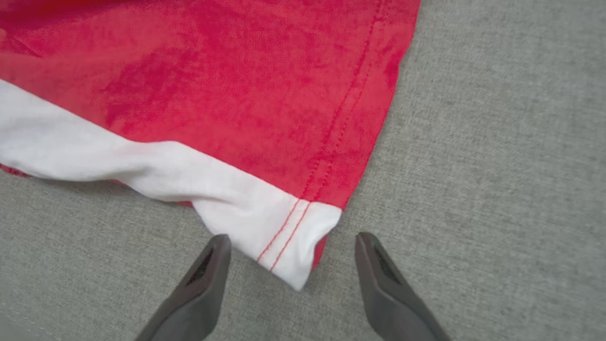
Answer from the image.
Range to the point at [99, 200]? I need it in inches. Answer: 5.8in.
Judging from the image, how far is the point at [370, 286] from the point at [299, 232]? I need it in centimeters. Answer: 3.7cm.
